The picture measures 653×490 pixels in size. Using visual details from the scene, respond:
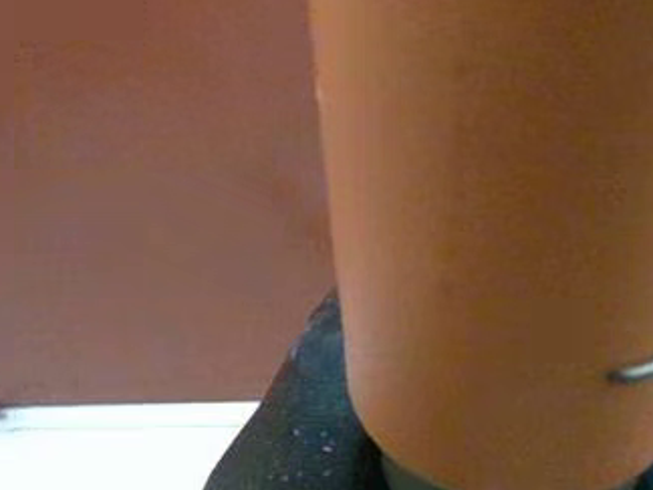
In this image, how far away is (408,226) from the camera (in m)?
0.06

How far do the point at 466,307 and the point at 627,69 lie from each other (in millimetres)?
21

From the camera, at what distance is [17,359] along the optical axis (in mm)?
1027

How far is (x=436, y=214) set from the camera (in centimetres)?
5.6

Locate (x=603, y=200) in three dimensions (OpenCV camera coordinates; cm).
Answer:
(1.7, -0.3, 5.0)

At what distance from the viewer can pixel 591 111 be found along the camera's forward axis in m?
0.05

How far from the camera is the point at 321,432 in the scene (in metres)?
0.07

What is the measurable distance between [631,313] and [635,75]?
0.02 metres

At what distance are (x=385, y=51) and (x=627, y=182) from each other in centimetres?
1.7

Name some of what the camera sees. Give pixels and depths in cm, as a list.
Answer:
- grip (561, 85): 4.6 cm

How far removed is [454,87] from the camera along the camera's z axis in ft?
0.16

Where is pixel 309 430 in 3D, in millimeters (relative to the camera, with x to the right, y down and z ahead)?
(-1, 15, 65)

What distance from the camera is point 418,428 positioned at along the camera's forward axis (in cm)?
5.7

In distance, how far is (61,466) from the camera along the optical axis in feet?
3.32
